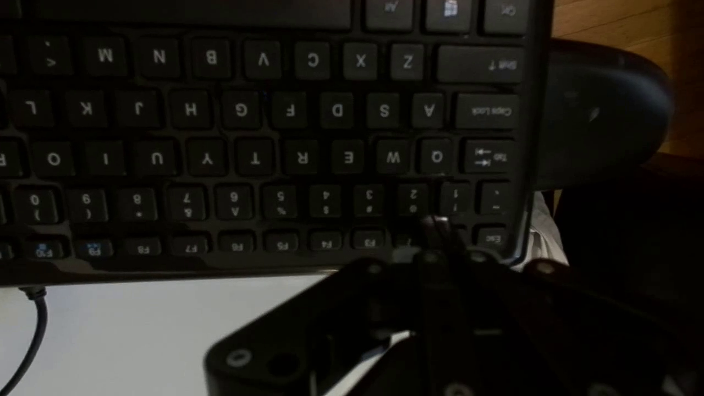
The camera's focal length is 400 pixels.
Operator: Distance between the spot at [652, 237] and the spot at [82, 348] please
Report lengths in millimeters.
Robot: ~449 millimeters
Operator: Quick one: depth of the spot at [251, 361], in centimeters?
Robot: ~8.4 centimeters
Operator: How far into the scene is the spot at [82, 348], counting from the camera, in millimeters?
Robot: ~198 millimeters
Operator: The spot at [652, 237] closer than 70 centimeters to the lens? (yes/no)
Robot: yes
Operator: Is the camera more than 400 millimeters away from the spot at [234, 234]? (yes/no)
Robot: no
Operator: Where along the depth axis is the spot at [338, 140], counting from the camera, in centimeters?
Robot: ~16.6 centimeters
